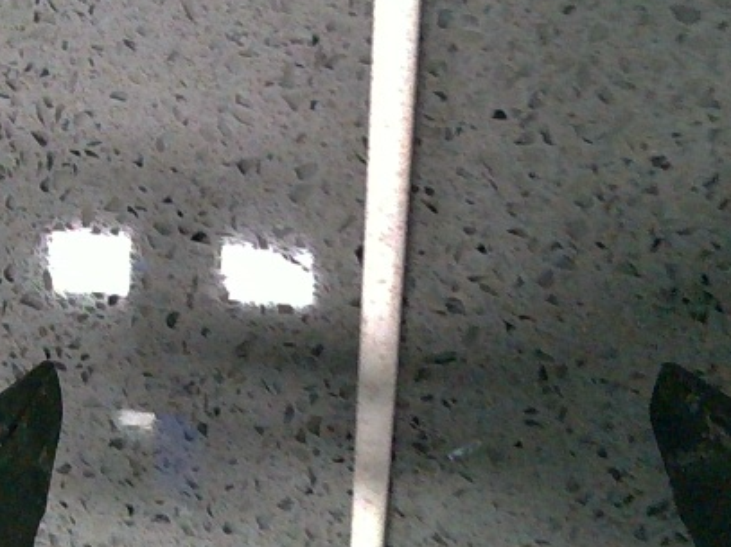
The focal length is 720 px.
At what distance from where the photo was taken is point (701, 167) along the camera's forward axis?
109mm

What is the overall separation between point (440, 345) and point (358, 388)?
0.015 metres

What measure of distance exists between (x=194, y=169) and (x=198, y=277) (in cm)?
1.8

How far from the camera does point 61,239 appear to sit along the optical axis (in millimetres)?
114

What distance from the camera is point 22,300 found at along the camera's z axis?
0.382ft

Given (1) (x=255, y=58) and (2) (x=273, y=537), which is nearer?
(1) (x=255, y=58)

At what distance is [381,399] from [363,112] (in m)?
0.046

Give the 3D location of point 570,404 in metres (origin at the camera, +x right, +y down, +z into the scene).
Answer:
(0.032, 0.020, 0.119)

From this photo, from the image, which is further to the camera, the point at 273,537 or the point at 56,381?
the point at 273,537

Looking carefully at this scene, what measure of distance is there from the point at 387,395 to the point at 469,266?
0.080 ft

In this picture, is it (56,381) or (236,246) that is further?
(236,246)

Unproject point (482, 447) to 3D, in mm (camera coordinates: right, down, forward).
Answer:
(19, 28, 121)

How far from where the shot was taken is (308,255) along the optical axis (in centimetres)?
11.3

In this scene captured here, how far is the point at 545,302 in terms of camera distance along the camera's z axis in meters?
0.115

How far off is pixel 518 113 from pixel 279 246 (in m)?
0.041

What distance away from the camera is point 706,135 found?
4.26 inches

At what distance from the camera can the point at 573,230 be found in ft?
0.367

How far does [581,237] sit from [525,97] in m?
0.023

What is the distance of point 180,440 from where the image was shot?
12.2cm

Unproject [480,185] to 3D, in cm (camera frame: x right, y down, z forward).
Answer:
(1.7, -1.3, 11.0)

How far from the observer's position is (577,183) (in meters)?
0.110
